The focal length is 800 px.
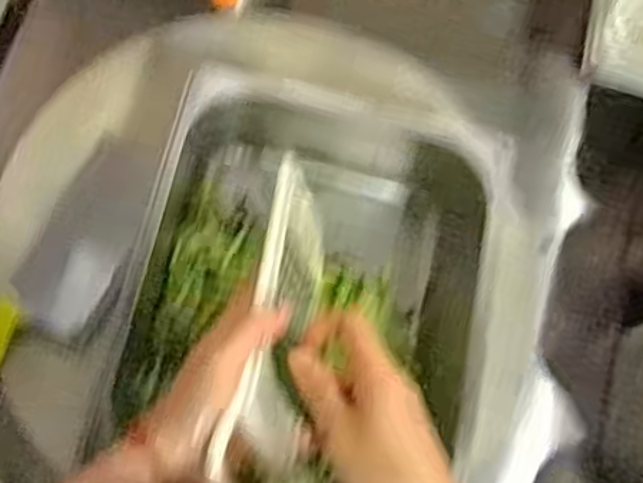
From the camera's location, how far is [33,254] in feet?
2.235

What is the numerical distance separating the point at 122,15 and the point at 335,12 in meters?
0.233

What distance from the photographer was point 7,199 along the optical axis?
673 millimetres

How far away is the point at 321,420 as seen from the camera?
46.2 cm

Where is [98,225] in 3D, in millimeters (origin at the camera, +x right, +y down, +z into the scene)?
(-209, -15, 717)

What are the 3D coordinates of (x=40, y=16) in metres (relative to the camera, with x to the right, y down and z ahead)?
(-0.288, -0.230, 0.765)

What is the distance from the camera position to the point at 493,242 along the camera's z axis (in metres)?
0.633

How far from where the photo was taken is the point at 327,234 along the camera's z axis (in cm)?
70.8

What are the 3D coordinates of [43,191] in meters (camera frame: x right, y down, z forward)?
(-0.252, -0.045, 0.687)

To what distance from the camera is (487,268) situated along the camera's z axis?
24.78 inches

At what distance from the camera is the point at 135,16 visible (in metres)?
0.831

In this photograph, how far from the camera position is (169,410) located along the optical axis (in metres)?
0.452

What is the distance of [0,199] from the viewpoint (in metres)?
0.672

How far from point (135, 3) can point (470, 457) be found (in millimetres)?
553
